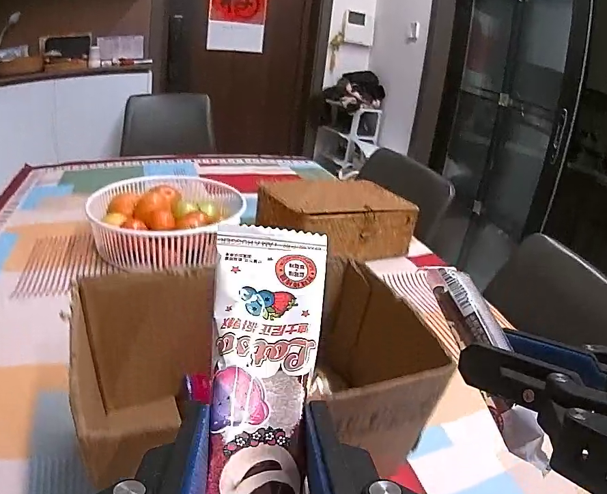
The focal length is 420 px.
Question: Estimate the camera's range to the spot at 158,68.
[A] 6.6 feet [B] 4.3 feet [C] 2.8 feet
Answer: [A]

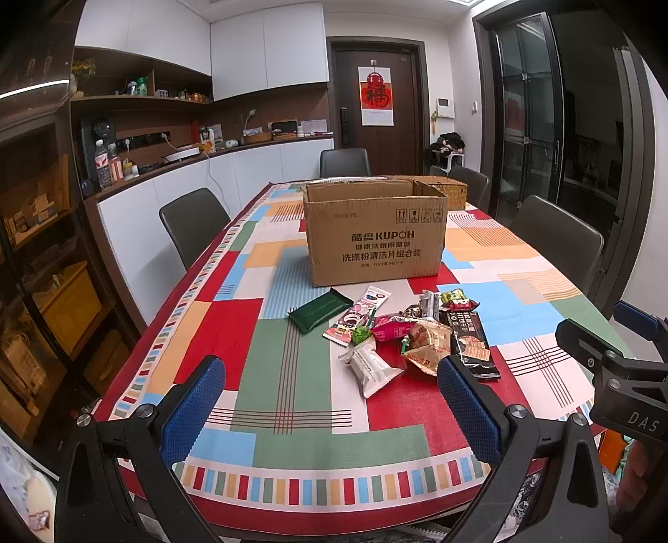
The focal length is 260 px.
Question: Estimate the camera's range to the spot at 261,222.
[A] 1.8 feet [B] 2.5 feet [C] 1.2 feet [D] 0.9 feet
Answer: [B]

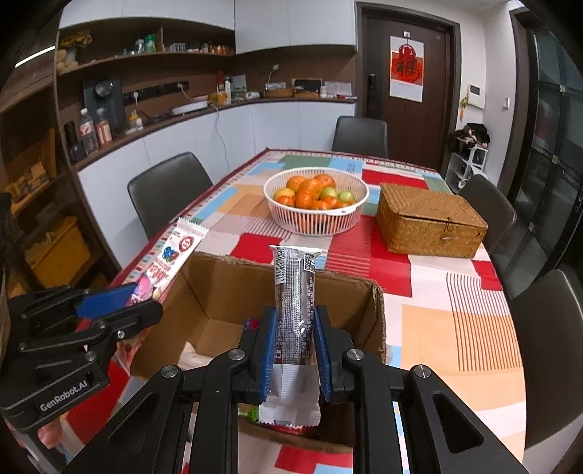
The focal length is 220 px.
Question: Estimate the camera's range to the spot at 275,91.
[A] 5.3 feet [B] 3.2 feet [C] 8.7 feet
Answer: [A]

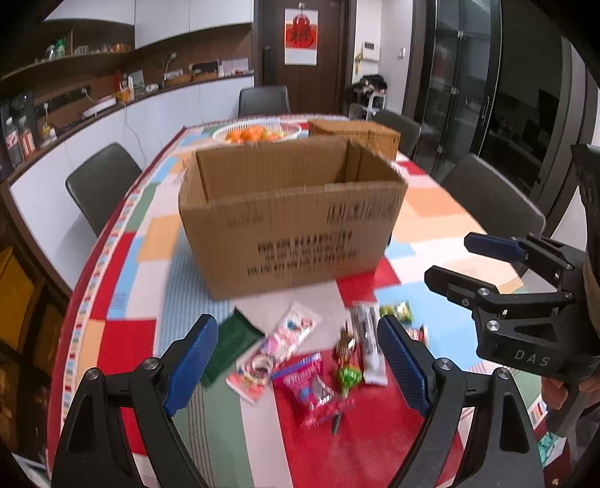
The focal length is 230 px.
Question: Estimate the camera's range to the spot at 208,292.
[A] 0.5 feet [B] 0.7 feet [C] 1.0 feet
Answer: [C]

